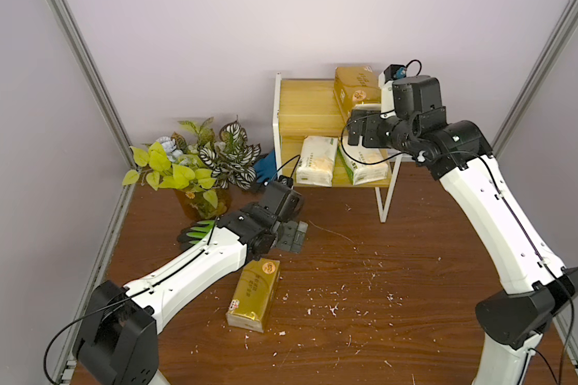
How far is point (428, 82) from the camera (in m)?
0.540
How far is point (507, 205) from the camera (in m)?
0.491
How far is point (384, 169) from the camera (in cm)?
92.6
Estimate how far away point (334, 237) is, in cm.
105.1
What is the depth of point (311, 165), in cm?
91.5
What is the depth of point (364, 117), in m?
0.686
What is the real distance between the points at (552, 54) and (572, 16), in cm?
9.5
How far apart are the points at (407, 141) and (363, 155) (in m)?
0.351
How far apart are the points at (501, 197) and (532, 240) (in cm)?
6.5
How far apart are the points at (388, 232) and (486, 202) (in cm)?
57.6
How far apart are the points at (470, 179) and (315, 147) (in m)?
0.507
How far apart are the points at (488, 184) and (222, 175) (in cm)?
57.6
